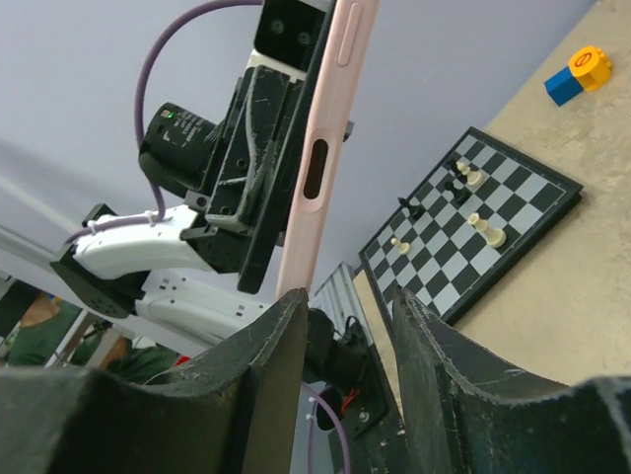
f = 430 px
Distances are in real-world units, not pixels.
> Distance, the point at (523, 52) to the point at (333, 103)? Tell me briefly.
Roughly 74.4 centimeters in a straight line.
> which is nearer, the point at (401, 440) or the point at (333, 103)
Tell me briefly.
Should be the point at (333, 103).
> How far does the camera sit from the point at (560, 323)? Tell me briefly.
42.1 centimeters from the camera.
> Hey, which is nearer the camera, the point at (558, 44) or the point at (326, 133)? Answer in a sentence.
I'd say the point at (326, 133).
